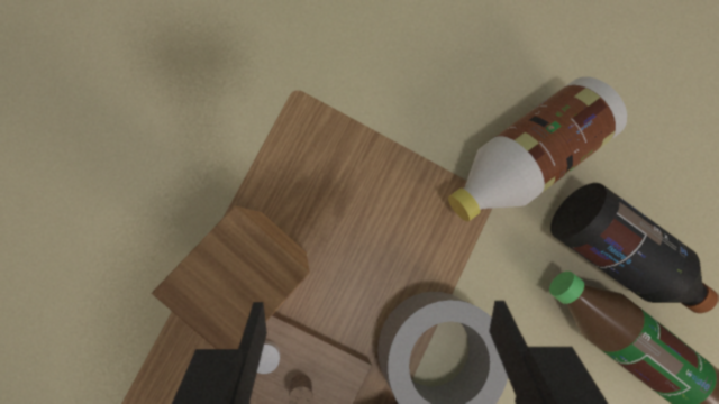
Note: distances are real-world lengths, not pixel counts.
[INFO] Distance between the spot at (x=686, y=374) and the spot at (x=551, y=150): 253 mm
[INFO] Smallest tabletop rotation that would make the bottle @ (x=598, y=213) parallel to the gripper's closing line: 34 deg
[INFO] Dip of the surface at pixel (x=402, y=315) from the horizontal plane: 89 deg
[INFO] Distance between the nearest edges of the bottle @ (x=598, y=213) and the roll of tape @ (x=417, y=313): 106 mm
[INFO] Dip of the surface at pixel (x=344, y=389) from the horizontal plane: 0 deg
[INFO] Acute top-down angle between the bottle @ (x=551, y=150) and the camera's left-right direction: 35 deg
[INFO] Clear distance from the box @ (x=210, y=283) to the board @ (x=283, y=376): 9 mm
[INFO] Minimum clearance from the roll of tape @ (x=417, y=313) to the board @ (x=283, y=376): 10 mm
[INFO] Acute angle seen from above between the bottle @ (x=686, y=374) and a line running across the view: 37 deg
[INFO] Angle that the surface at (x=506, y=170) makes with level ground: 36 deg
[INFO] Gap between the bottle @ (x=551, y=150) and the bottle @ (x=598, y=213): 25 mm
